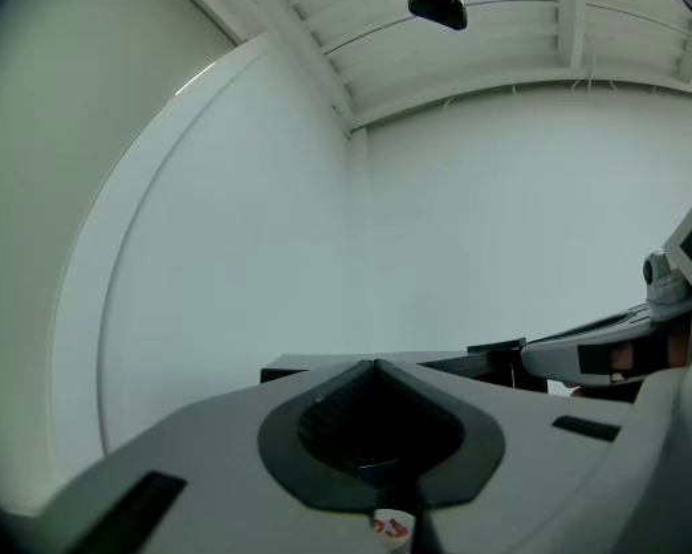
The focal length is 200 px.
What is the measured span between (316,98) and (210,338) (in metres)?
1.424

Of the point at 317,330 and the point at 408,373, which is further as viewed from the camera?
the point at 317,330

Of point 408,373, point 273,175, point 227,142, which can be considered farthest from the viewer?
point 273,175

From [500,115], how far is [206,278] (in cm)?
204.3

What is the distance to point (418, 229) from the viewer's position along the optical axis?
3.620 ft

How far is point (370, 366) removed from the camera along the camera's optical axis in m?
0.105

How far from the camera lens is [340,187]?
1.194 metres

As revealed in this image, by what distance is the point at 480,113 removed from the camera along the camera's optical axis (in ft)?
3.541

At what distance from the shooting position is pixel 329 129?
3.757 feet

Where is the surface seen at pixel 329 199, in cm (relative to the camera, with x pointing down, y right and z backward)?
(-43.3, -10.0, -107.8)

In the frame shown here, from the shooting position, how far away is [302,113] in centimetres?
91.5

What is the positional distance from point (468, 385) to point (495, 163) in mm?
1457

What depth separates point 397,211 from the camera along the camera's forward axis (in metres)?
1.212

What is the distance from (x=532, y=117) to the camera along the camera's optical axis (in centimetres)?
83.9

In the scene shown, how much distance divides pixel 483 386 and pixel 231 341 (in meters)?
0.634

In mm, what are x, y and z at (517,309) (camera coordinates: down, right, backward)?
(165, 789, -726)

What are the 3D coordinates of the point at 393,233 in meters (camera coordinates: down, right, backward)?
(-0.265, 0.285, -1.179)

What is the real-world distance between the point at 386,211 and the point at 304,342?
3.077 feet

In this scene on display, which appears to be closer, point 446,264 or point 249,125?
point 249,125

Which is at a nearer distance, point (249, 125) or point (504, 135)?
point (249, 125)

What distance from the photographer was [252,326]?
0.614 m

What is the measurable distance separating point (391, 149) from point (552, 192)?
1192mm

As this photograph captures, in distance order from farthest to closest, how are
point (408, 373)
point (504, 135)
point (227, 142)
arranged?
point (504, 135) > point (227, 142) > point (408, 373)
